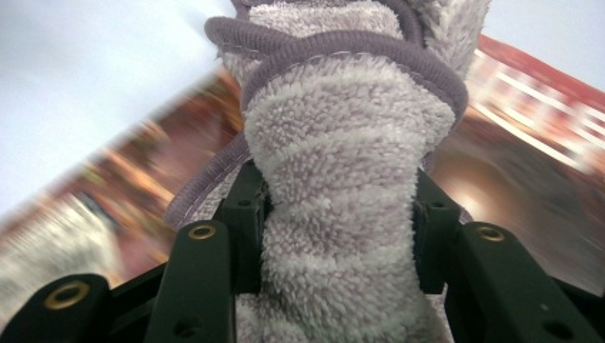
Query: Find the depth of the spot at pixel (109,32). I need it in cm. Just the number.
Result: 15.4
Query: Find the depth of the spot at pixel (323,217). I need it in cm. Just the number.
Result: 7.2
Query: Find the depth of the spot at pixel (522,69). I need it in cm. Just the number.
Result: 16.3
